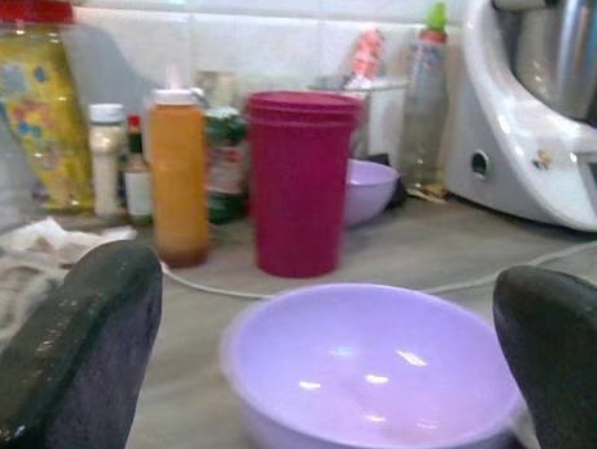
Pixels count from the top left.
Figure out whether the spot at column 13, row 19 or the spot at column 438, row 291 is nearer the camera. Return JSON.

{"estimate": "spot at column 438, row 291"}

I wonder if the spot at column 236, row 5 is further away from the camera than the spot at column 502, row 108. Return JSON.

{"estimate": true}

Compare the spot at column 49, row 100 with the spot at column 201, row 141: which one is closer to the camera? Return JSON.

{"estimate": "spot at column 201, row 141"}

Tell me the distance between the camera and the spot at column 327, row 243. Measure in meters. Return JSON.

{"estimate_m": 0.487}

